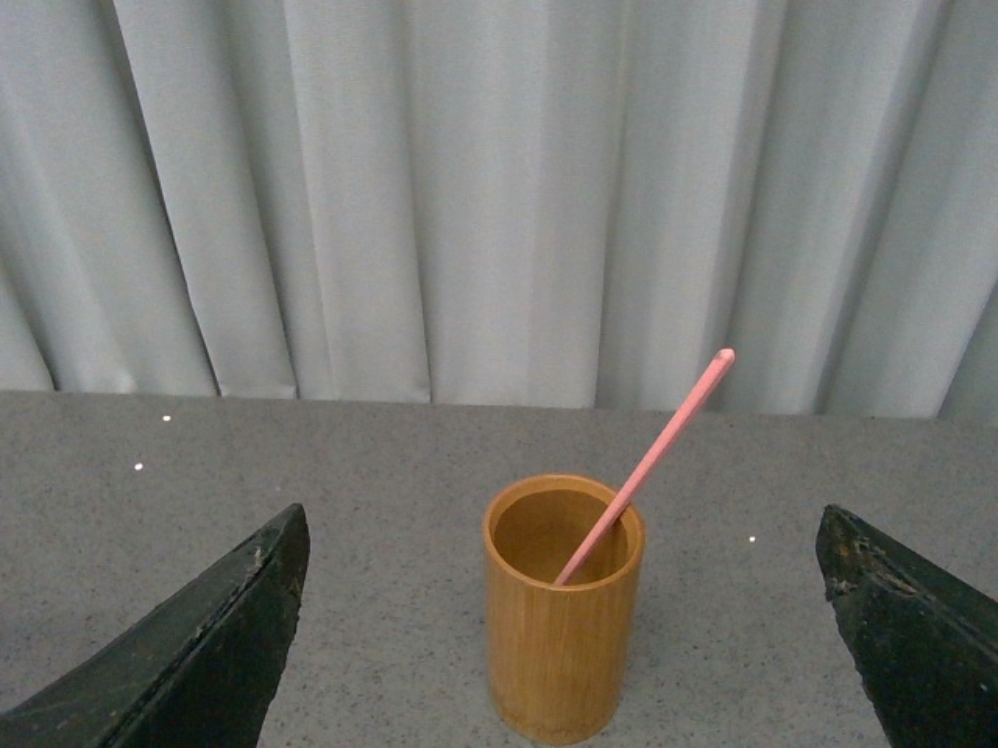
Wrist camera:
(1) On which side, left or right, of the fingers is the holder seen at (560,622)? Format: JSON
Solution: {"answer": "right"}
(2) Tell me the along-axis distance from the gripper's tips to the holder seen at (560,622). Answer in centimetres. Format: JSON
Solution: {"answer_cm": 11.7}
